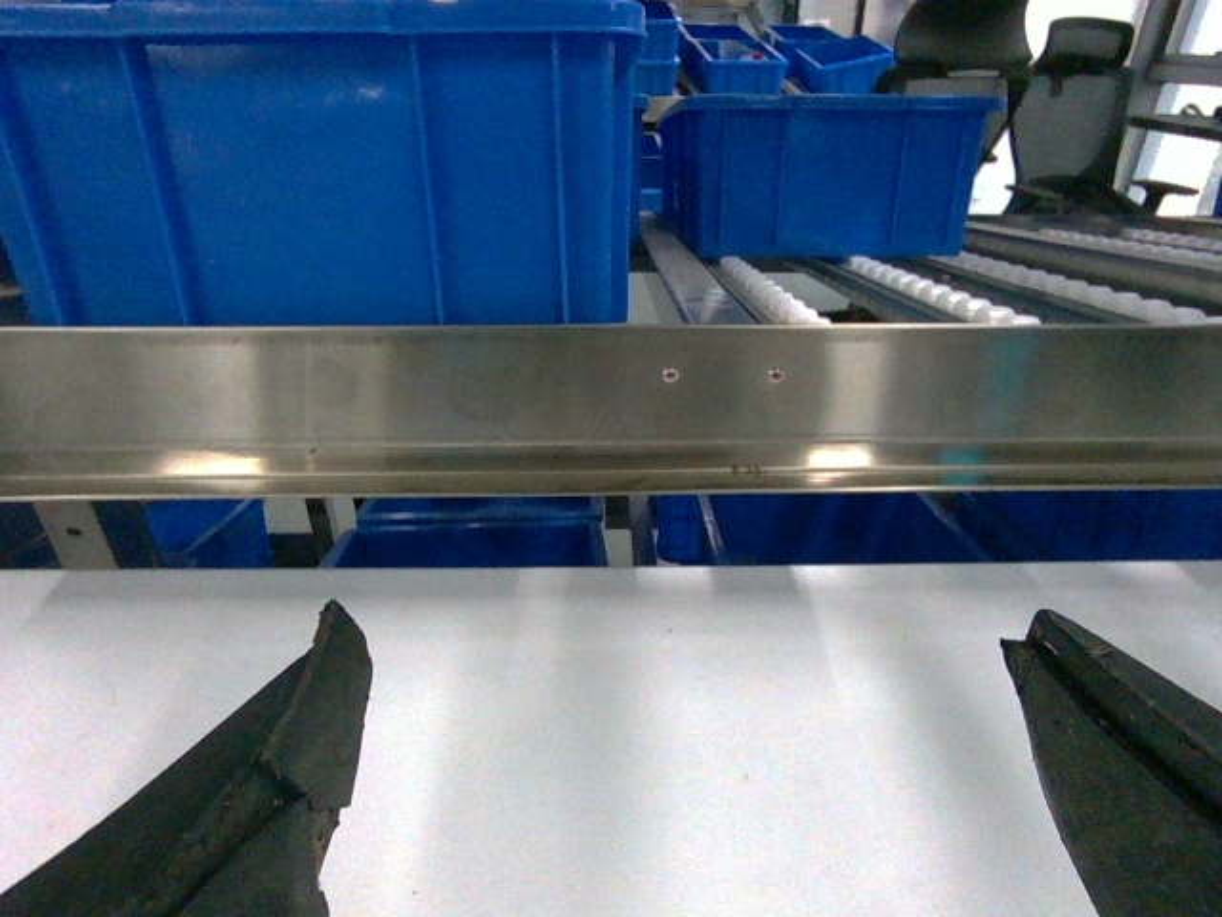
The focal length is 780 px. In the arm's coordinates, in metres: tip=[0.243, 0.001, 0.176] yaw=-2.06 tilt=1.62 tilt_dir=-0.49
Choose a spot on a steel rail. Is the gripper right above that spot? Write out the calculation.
Steel rail: pixel (611, 405)
Spot straight below the gripper: below the image
Gap right in the image ≈ -0.019 m
Gap up in the image ≈ 0.317 m
Image right, in the arm's axes = (cos(yaw), sin(yaw)) = (cos(-2.06), sin(-2.06)) = (-0.470, -0.883)
Image up, in the arm's axes = (-sin(yaw), cos(yaw)) = (0.883, -0.470)
Move = gap right × image right + gap up × image up = -0.019 × (-0.470, -0.883) + 0.317 × (0.883, -0.470) = (0.289, -0.132) m
Goal = tip + move = (0.243, 0.001) + (0.289, -0.132) = (0.532, -0.131) m
Length of the move = √(0.289² + (-0.132)²) = 0.318 m
Lined up (within 0.02 m)? 0.318 ≥ 0.02, so no
